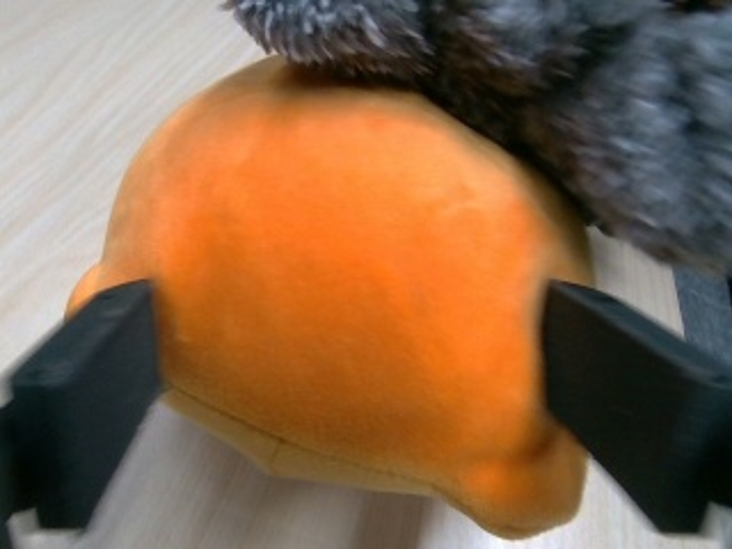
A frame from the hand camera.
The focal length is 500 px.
To shift the view from the plush toy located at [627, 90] toward the orange plush, should the camera pan right or left?
left
With only rightward moves allowed in the camera's view, which of the orange plush or the plush toy should be moved to close the gap between them?
the orange plush
Sorting by position in the frame with the highest in the image listed first, which of the plush toy or the orange plush comes first?
the plush toy
Reading the image from its top edge downward, does the orange plush come before the plush toy?
no
